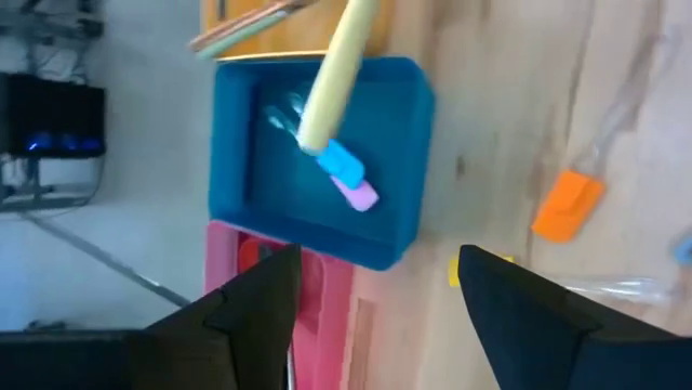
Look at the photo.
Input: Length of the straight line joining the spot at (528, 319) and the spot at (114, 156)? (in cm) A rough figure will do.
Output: 283
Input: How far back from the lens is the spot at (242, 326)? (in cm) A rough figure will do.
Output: 6
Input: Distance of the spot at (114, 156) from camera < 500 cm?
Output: Yes.
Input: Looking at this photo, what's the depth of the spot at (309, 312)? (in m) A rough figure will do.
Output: 0.45
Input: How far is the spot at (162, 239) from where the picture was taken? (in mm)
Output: 2147
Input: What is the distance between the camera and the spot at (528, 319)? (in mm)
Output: 72
